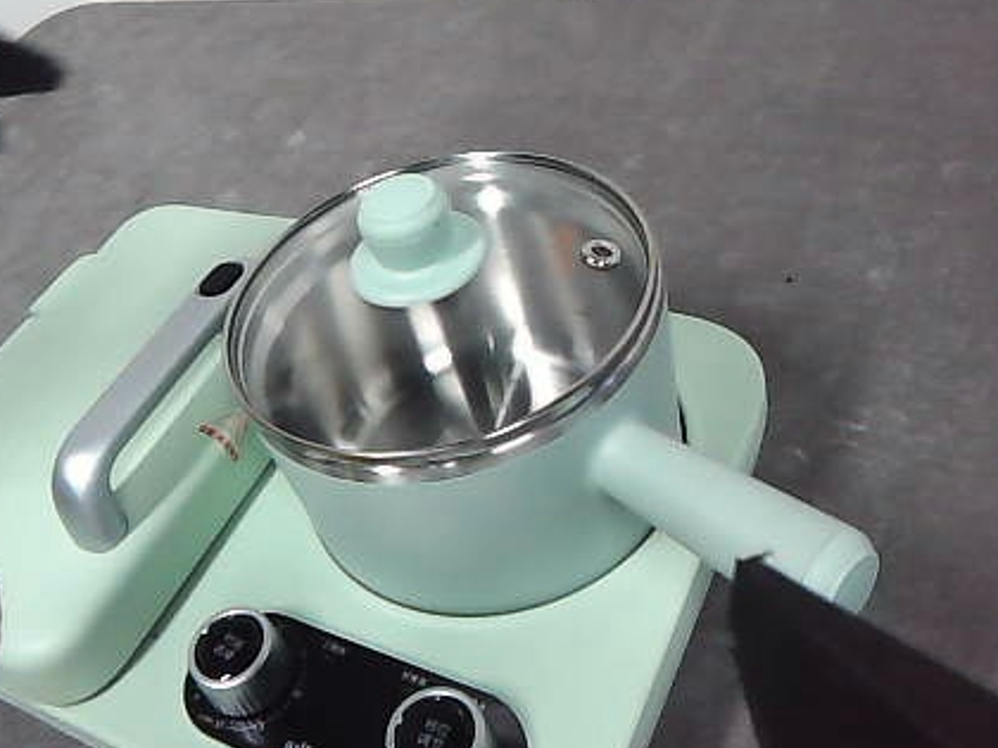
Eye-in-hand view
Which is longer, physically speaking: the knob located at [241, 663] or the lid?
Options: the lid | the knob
the lid
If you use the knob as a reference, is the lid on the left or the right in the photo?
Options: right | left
right
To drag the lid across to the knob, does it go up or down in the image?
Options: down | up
down
